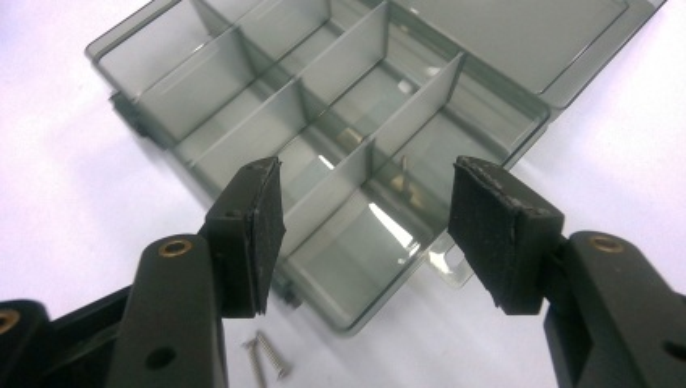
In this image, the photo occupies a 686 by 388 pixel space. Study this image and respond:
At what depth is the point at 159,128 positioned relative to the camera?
6.58 inches

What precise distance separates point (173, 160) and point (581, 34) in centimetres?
25.1

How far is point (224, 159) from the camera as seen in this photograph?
16.7 centimetres

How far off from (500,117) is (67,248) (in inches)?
9.83

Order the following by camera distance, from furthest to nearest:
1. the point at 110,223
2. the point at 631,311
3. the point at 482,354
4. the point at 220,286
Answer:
the point at 110,223 > the point at 482,354 > the point at 220,286 > the point at 631,311

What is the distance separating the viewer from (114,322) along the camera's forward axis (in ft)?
0.22

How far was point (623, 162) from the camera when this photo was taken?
18.3cm

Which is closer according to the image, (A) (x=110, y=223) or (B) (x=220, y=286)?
(B) (x=220, y=286)

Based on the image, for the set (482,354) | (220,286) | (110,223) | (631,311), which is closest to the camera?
(631,311)

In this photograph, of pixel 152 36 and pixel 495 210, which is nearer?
pixel 495 210

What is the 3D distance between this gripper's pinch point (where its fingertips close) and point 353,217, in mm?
72

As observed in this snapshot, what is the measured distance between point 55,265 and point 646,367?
241mm

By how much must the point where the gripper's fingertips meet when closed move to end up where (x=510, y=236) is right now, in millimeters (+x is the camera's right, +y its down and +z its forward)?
(27, 3, -37)

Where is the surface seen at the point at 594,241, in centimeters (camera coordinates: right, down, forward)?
(5.0, 0.9, 6.9)

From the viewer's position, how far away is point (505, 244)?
77mm

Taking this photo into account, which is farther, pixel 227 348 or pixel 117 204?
pixel 117 204

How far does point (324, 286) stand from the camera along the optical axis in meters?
0.17

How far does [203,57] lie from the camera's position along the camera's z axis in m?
0.18

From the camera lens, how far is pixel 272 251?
0.09 metres

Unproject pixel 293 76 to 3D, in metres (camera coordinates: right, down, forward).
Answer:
(-0.023, -0.056, 0.167)

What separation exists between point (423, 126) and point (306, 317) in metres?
0.12

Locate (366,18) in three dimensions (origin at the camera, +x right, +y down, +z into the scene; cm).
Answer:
(1.2, -8.7, 17.4)

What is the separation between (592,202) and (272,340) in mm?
174

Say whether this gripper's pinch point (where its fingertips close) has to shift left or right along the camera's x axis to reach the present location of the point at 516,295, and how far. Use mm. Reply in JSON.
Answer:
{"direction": "right", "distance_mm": 30}

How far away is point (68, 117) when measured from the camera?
219mm

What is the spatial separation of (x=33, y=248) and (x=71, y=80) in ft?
0.37

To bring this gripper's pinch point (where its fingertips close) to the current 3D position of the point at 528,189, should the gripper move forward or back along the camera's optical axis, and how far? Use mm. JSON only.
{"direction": "back", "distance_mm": 31}
